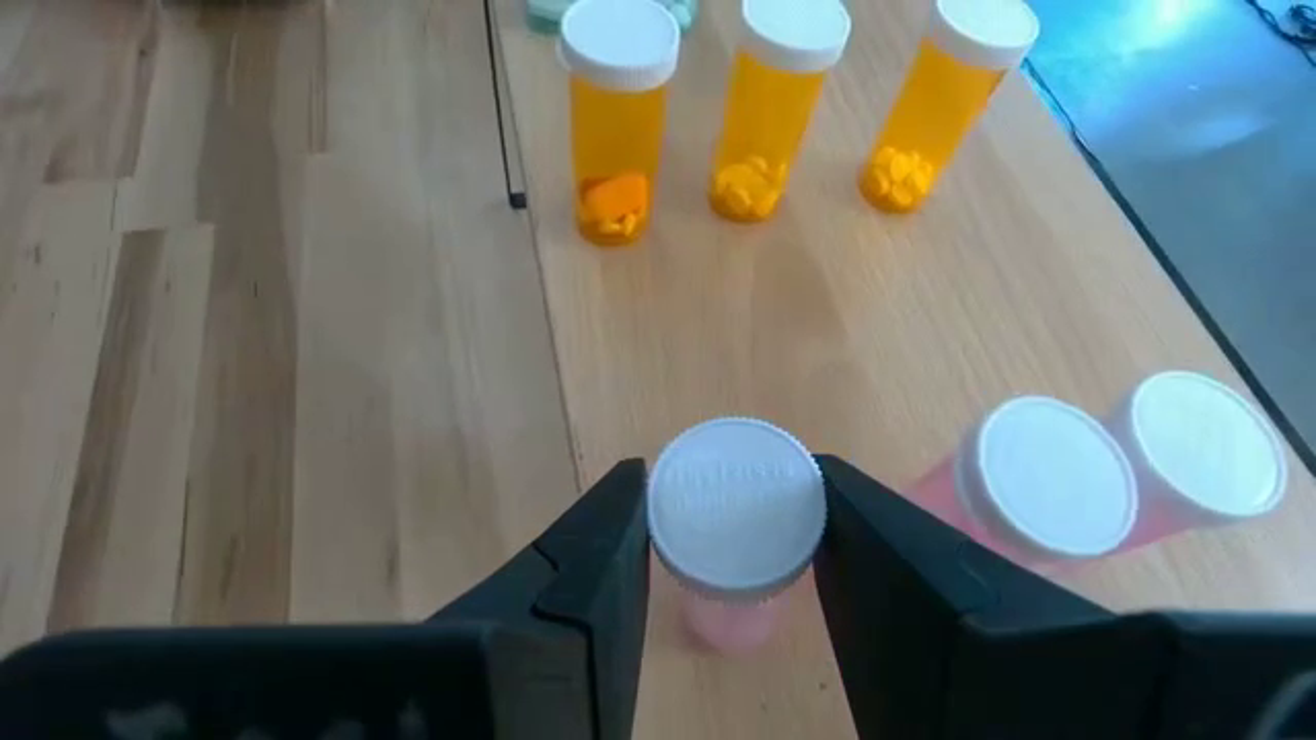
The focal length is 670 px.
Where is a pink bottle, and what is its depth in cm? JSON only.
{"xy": [735, 539], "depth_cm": 9.0}
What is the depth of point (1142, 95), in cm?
195.6
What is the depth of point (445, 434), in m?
0.313
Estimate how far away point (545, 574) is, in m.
0.067
